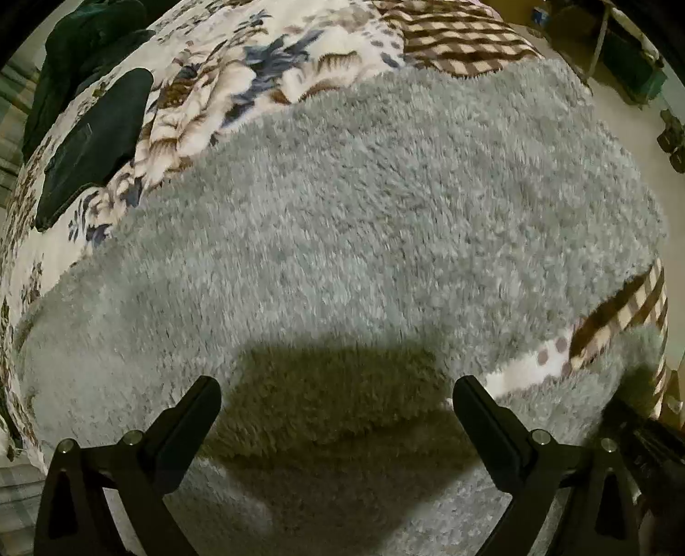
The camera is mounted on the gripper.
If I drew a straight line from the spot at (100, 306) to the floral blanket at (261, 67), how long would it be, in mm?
281 mm.
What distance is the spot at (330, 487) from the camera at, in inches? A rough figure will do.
5 in.
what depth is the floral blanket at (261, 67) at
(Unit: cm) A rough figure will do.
20 cm.
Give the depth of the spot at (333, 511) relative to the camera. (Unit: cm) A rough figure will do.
13 cm.
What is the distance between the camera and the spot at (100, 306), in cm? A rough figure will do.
20 cm.
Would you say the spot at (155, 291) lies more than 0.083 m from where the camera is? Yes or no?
Yes.
